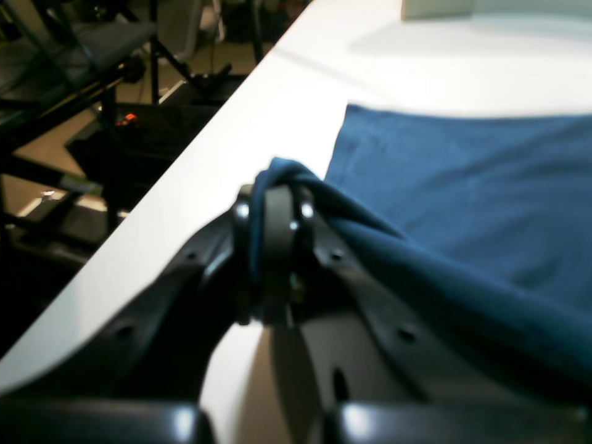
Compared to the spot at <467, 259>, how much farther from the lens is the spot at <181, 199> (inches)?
Approximately 3.1 in.
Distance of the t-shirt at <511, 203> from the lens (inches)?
It's roughly 12.4 in from the lens.
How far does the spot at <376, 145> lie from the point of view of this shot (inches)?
About 15.2 in from the camera.
